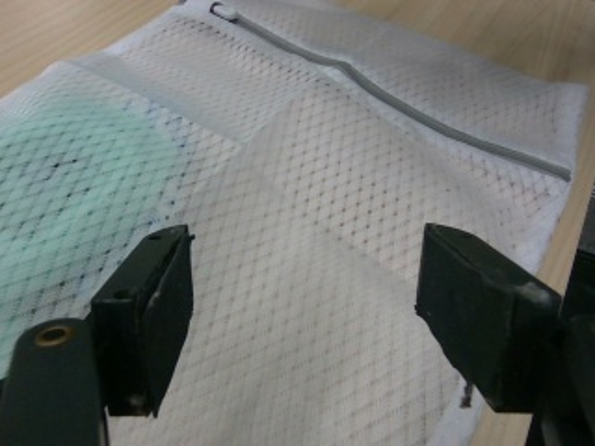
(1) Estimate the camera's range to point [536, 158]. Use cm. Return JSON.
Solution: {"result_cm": 23.8}
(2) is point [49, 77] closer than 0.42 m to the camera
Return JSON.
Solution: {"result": true}
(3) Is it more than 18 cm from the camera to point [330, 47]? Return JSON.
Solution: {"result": true}
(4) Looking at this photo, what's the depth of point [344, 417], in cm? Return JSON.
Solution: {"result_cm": 15.2}
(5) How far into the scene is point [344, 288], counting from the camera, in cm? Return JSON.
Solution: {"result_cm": 18.3}
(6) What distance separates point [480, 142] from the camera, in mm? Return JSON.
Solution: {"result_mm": 247}
